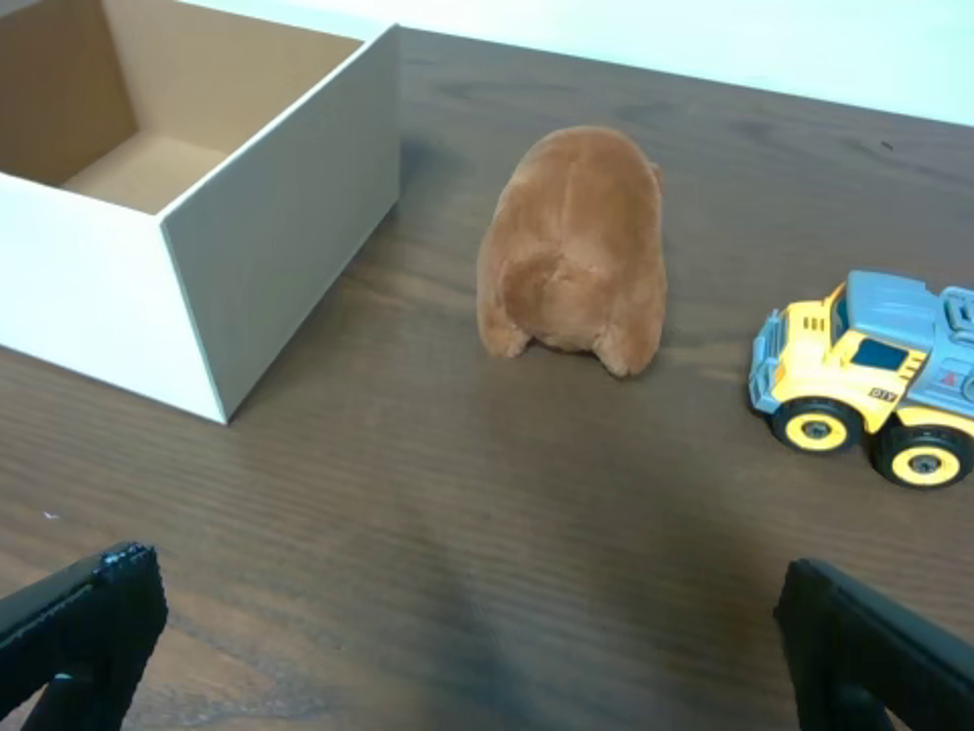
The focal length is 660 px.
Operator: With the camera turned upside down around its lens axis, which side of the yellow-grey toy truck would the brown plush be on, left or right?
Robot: right
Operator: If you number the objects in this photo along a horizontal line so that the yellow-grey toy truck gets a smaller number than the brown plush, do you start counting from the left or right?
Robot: right
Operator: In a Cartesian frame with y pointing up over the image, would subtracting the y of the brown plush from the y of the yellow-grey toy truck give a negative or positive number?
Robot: negative
